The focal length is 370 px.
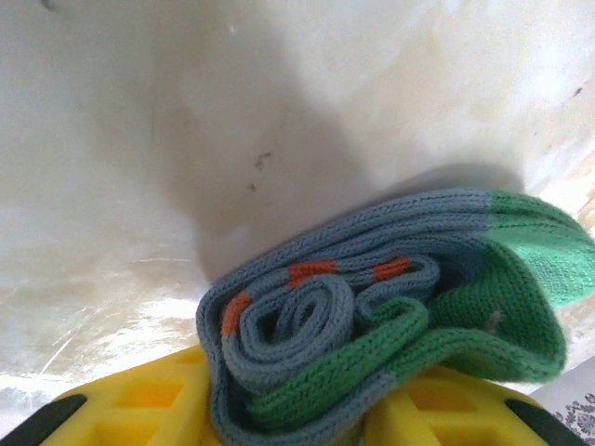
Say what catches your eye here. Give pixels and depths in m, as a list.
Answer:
- grey-blue sock (372,307): 0.071 m

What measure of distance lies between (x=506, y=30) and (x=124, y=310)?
0.305 feet

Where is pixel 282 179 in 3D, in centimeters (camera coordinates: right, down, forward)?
(-0.2, -0.9, 7.0)

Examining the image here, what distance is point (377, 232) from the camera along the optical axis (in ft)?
0.258

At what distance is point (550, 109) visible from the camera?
0.087 m

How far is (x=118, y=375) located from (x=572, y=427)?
783 millimetres

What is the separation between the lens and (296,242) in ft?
0.263

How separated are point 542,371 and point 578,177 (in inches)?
3.47

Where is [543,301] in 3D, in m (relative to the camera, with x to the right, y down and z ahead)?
(0.046, 0.014, 0.066)

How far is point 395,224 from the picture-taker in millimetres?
79

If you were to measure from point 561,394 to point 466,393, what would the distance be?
0.739 m

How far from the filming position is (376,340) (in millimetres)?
62

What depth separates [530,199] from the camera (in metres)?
0.084

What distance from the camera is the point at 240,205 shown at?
0.070 meters

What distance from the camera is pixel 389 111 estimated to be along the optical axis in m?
0.068
